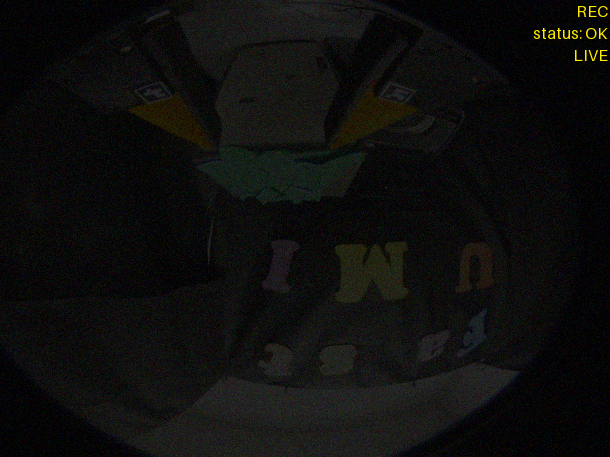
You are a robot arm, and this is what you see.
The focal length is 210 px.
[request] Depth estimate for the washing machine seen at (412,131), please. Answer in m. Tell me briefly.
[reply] 0.661 metres.
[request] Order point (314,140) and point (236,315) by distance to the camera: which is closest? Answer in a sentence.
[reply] Point (314,140) is nearer the lens.
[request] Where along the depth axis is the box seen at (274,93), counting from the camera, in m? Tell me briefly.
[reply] Roughly 0.414 metres from the viewpoint.
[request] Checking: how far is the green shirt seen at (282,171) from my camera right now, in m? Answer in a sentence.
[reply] I'd estimate 0.471 metres.
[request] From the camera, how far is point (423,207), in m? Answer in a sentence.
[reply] That's 0.951 metres.
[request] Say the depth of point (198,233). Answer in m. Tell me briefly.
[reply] About 0.847 metres from the camera.
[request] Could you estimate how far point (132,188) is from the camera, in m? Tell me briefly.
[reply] 0.469 metres from the camera.
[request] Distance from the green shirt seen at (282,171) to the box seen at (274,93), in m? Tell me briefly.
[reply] approx 0.245 metres
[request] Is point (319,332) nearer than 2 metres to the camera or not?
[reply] Yep
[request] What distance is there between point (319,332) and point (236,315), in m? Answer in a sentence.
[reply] My estimate is 0.421 metres.
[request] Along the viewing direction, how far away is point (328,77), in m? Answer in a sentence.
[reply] The camera is 0.425 metres from point (328,77).
